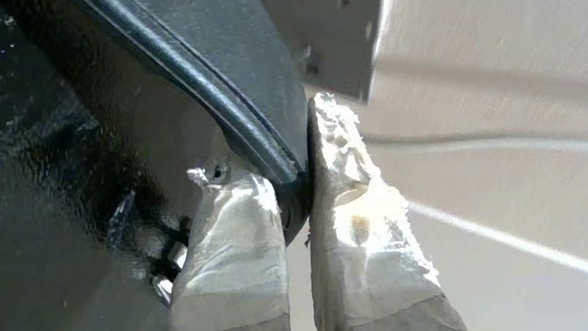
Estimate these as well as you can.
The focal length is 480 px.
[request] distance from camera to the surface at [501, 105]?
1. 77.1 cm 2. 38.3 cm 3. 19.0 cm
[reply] 2.
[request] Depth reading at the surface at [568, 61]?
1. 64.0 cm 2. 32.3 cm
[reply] 2.
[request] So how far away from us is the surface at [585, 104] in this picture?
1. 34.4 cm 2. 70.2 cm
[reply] 1.
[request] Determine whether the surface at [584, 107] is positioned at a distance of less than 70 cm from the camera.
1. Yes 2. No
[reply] 1.
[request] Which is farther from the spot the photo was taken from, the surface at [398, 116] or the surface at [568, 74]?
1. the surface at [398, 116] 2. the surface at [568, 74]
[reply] 1.
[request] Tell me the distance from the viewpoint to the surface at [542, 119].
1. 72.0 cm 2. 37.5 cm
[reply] 2.
